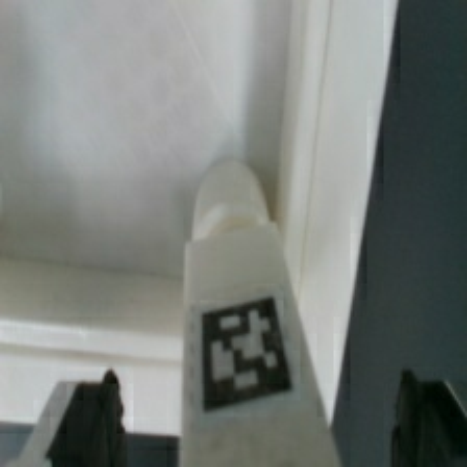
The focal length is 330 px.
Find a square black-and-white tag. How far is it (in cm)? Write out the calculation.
Position in the image: (244, 353)
Edges: (203, 361), (281, 346)
Apparent size = sqrt((281 - 203)**2 + (361 - 346)**2) = 79 px
Real size ~ 2.0 cm
Depth = focal length * real size / apparent size = 330 * 2.0 / 79 = 8.4 cm
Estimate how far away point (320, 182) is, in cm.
11.8
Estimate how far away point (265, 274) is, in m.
0.099
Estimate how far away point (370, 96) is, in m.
0.110
